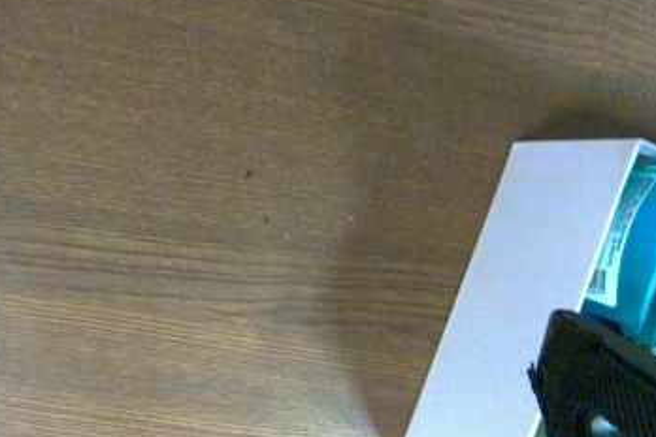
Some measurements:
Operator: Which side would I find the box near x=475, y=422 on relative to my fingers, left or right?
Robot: Right, that's it.
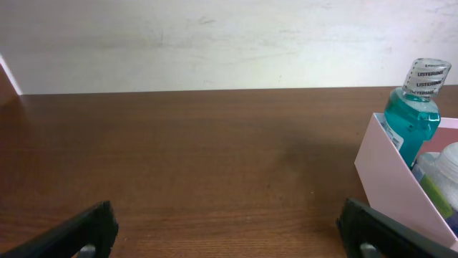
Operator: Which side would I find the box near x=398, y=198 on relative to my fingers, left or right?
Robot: Right, that's it.
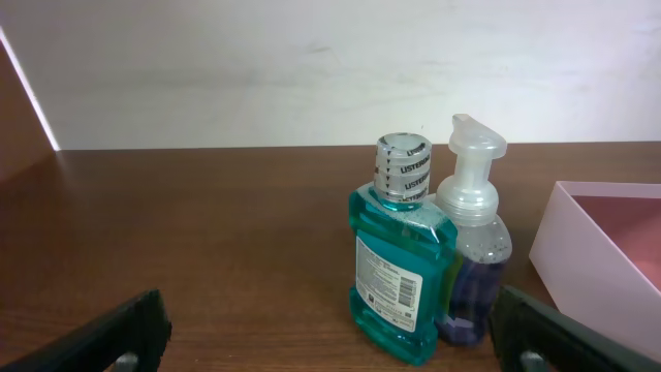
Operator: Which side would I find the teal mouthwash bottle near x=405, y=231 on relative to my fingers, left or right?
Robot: Right, that's it.
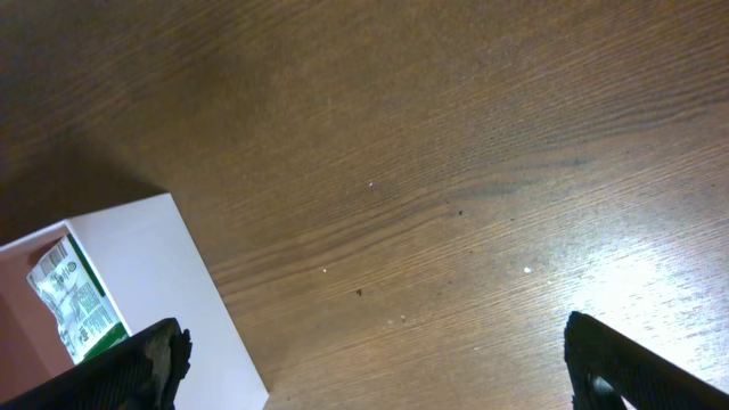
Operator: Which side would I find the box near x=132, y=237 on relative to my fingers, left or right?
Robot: Left, that's it.
